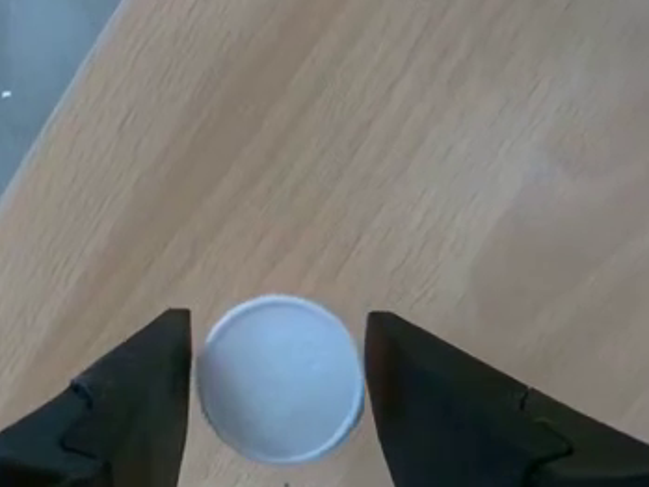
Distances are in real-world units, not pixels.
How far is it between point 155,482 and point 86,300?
92mm

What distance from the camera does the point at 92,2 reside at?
1.076m

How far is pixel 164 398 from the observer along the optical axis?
7.5cm

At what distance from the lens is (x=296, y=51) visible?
157 mm

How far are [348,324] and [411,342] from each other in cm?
6.1

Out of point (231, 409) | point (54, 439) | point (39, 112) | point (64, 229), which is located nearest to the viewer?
point (54, 439)

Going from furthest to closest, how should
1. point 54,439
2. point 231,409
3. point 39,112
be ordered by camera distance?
point 39,112 > point 231,409 > point 54,439

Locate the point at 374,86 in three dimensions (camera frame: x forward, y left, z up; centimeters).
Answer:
(15.7, -1.2, 4.0)

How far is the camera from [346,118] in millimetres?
156

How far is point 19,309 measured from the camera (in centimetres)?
15.1

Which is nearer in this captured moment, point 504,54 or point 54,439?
point 54,439

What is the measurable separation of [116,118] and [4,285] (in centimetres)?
5.4

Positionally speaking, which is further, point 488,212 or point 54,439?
point 488,212

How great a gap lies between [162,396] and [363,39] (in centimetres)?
11.4

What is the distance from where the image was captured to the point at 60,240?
0.501ft

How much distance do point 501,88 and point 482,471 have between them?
0.361 feet

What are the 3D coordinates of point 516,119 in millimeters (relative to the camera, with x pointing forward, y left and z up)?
(158, -47, 31)

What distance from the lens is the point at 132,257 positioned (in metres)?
0.153

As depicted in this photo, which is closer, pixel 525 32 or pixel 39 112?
pixel 525 32

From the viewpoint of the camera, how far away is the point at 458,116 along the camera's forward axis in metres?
0.157

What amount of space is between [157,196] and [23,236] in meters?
0.038

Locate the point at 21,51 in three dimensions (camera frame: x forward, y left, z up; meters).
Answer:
(1.066, 0.575, 0.367)

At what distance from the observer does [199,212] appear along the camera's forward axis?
0.154m
